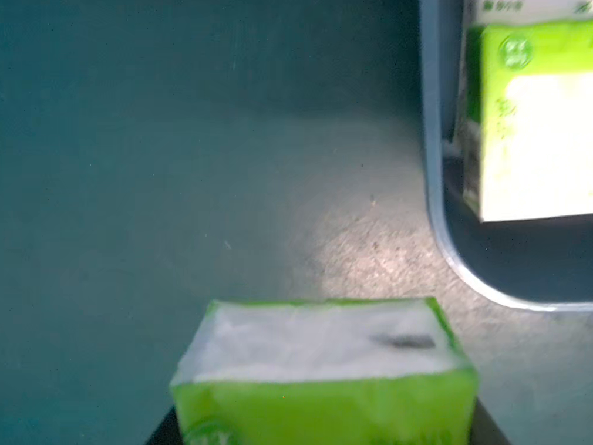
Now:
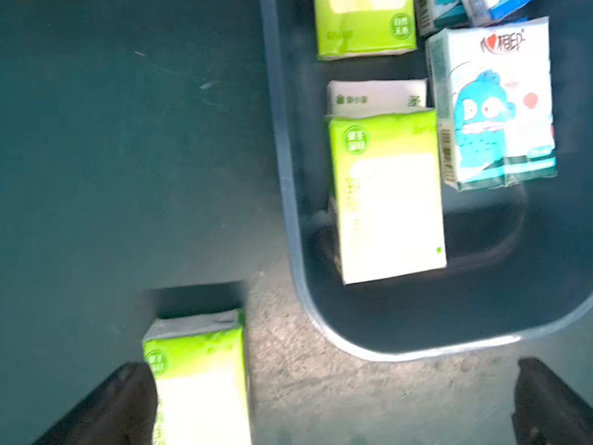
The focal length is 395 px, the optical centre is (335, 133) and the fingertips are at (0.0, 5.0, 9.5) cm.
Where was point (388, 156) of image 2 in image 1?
[555, 74]
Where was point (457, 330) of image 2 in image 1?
out of view
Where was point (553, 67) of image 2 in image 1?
out of view
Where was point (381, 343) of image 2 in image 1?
[517, 291]
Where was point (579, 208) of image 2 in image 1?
out of view
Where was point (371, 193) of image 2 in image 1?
[527, 118]
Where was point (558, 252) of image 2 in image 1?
out of view
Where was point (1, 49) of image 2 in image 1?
out of view
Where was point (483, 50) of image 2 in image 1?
out of view
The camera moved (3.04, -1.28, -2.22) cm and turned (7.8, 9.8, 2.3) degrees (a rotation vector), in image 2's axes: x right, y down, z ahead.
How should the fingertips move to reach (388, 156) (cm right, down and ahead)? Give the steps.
Same point in image 1: (555, 74)
Lens distortion: small
With the camera's turn undone = (555, 74) rotated by (-7.8, -9.8, -2.3) degrees = (470, 124)
Parallax in x = 470 − 388 = 82 px
Pixels from centre = 470 − 335 = 135 px
Depth = (focal length × move right − pixels from centre × move ahead) ÷ parallax = (395 × 3.04 − 135 × (-2.22)) ÷ 82 = (1200.8 − (-299.7)) ÷ 82 = 1500.5 ÷ 82 = 18.3 cm
Right of the camera = (x − centre x) × depth ÷ focal length = (388 − 335) × 18.3 ÷ 395 = 2.5 cm
Down from the camera = (y − centre y) × depth ÷ focal length = (156 − 133) × 18.3 ÷ 395 = 1.1 cm
Offset = (right, down, depth) − fingertips = (2.5, 1.1, 18.3) − (0.0, 5.0, 9.5) = (2.5, -3.9, 8.8) cm
Is that point where the fingertips would close? no
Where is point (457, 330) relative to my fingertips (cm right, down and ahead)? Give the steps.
Same point in image 1: out of view, so can't triangulate
Depth ≈ 19.7 cm
Right of the camera ≈ 6.1 cm
Down from the camera ≈ 9.1 cm
Offset = (right, down, depth) − fingertips = (6.1, 9.1, 19.7) − (0.0, 5.0, 9.5) = (6.1, 4.1, 10.2) cm
Is that point where the fingertips would close? no
